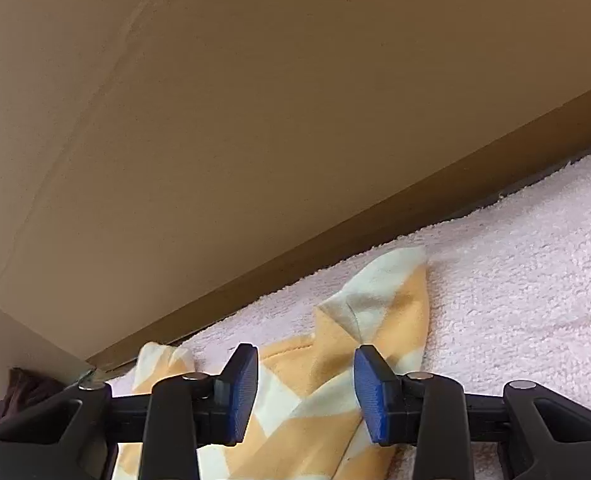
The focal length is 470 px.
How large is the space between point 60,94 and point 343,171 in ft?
0.473

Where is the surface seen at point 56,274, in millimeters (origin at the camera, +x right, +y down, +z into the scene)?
(-189, 27, 337)

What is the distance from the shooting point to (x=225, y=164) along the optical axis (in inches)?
8.44

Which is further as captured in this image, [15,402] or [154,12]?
[15,402]

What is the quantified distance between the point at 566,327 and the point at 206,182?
0.557ft

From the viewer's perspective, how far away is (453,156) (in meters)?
0.182

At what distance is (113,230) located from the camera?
0.274 meters

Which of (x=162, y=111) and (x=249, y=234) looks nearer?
(x=162, y=111)

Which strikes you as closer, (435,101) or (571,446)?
(571,446)

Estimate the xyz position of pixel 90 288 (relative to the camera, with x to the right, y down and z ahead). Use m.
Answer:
(-0.158, 0.037, 0.338)

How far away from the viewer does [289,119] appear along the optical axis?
0.188 m

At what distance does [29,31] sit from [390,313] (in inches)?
8.07

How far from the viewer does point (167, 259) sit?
11.02 inches

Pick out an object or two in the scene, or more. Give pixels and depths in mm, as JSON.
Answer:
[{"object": "garment", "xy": [399, 297], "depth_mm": 167}]

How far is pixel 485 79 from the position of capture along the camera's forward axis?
0.504 feet

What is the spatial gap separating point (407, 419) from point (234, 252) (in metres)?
0.182

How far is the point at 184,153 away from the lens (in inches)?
8.49

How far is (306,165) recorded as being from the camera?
204mm
